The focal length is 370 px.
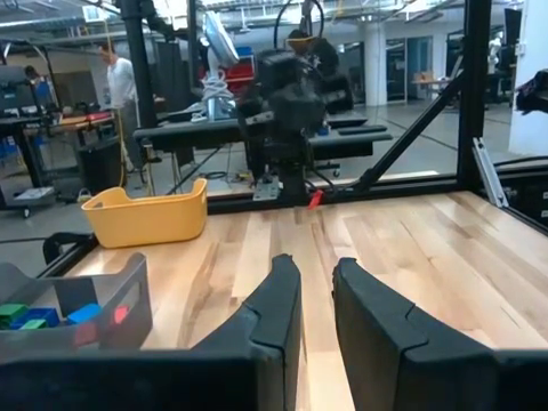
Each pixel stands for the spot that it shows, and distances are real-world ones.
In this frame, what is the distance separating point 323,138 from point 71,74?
503.6 centimetres

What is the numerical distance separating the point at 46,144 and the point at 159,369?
6103 mm

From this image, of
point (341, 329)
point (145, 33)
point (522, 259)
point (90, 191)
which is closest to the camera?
point (341, 329)

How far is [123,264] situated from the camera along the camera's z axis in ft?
1.934

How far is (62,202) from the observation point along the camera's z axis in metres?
4.444

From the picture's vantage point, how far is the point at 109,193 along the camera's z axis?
72.6 centimetres

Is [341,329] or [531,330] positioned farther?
[531,330]

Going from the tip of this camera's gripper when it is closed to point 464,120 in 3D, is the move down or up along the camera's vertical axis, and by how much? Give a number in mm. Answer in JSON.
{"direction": "up", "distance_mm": 185}

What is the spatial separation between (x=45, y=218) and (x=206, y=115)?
11.628 feet

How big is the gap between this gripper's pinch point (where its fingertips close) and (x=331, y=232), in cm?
51.8

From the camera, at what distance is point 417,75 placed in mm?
4848

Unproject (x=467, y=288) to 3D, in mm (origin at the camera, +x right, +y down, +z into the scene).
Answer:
(226, 96, 422)

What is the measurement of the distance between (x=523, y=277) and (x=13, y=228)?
173.82 inches

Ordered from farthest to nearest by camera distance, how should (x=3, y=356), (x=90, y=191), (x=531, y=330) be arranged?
(x=90, y=191)
(x=531, y=330)
(x=3, y=356)

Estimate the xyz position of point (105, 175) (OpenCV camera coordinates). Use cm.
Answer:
(-203.7, -36.6, 453.0)

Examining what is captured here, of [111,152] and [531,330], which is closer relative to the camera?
[531,330]

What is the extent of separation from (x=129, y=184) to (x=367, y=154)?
426.5 cm

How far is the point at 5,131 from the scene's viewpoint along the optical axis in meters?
4.094

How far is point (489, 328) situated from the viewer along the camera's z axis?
0.353m

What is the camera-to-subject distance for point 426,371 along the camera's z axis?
1.98 inches

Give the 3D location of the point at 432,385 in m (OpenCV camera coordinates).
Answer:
(0.021, 0.024, 0.049)

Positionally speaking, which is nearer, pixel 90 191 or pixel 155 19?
pixel 155 19

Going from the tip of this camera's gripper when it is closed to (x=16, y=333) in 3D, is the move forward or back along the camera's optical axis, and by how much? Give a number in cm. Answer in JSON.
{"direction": "forward", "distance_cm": 18.1}

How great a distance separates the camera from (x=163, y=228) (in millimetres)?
634

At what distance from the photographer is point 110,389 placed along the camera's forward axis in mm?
36

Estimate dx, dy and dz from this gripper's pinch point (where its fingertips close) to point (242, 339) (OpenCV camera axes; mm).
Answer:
(-18, 2, -48)

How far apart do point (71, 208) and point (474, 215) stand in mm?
4427
